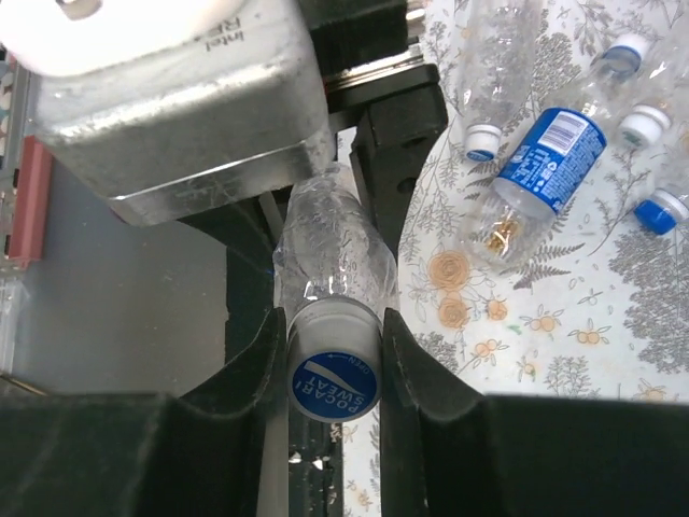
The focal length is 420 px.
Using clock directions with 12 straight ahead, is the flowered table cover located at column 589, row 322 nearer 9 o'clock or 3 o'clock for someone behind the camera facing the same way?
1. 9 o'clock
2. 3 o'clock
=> 2.
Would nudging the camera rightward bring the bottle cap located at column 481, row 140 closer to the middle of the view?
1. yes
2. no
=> 1.
